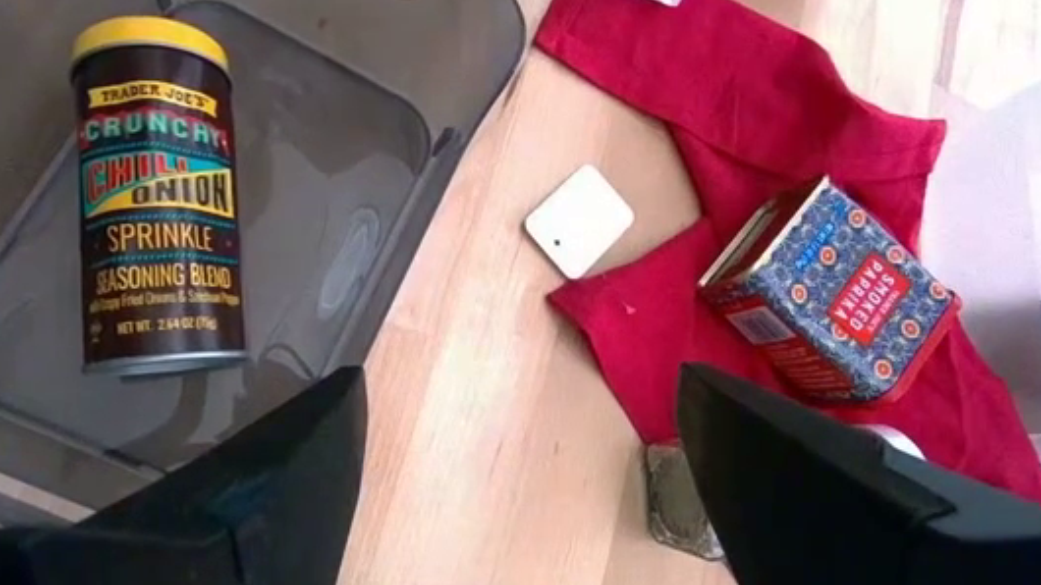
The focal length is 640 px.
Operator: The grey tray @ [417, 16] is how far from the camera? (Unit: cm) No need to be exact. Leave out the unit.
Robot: 29
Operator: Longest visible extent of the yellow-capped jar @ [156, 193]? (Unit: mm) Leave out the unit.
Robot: 112
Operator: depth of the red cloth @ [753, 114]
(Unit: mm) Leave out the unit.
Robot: 312
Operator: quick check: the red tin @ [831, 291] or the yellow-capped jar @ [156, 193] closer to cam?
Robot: yellow-capped jar
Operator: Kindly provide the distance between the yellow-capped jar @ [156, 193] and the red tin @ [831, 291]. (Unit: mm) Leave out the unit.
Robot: 257
